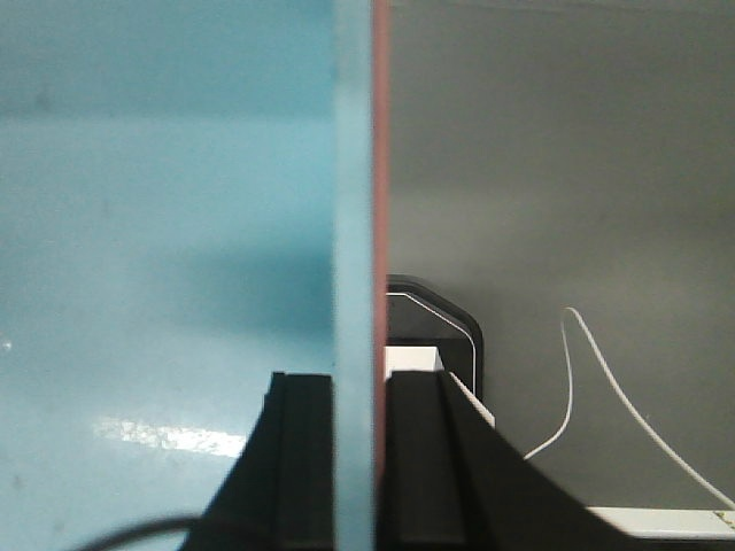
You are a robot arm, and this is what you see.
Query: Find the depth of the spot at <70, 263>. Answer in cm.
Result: 19.6 cm
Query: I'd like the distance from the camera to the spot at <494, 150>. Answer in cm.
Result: 96.9 cm
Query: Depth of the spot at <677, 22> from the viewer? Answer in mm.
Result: 964 mm
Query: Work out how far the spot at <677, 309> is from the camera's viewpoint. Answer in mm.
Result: 971 mm
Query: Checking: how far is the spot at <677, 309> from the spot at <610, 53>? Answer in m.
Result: 0.446 m
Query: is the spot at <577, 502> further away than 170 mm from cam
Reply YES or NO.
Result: NO
